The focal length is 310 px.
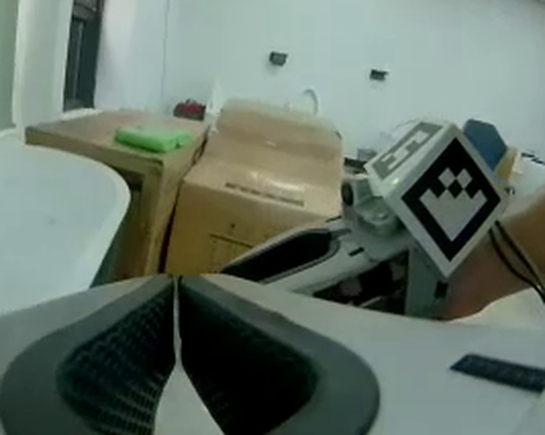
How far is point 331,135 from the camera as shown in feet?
4.236

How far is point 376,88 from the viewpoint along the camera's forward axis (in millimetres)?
3308

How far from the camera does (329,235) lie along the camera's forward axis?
0.819ft

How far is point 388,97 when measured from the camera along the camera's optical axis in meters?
3.359

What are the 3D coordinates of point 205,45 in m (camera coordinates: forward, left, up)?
(2.875, 0.641, 1.804)

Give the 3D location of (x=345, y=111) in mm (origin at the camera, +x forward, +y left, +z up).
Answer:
(3379, -852, 1127)

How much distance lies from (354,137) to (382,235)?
3541mm

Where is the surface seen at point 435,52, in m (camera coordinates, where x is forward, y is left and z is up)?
(3.194, -1.969, 1.711)

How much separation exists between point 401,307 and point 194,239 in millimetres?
839

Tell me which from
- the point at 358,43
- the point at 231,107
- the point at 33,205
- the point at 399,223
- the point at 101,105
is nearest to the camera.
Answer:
the point at 399,223

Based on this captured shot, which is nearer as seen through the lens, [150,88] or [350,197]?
[350,197]

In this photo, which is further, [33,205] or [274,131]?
[274,131]

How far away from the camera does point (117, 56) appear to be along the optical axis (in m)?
1.596

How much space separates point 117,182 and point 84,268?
1.099 ft

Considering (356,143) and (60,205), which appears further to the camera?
(356,143)

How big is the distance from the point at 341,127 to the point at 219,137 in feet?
8.323

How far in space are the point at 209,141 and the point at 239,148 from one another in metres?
0.127

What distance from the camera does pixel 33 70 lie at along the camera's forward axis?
85.7 cm

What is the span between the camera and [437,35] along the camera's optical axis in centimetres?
311.5

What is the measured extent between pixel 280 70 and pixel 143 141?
8.749ft

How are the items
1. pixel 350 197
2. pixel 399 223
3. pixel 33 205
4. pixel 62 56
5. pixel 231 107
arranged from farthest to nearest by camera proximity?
pixel 231 107 > pixel 62 56 > pixel 33 205 > pixel 350 197 > pixel 399 223

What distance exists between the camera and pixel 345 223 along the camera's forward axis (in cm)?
24.8

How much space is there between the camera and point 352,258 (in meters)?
0.204
